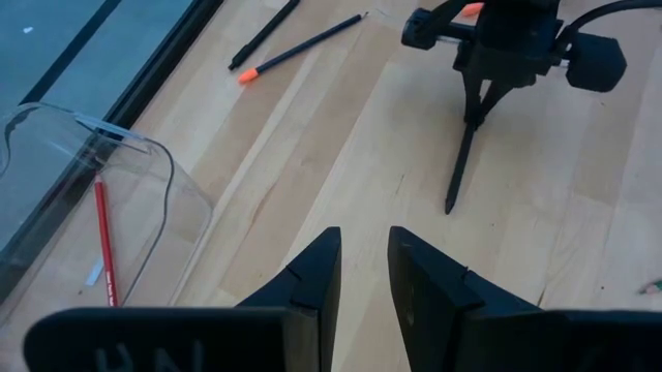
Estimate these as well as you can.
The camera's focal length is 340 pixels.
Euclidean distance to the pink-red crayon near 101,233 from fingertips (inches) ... 13.9
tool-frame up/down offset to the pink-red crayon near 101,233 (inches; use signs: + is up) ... -4.3
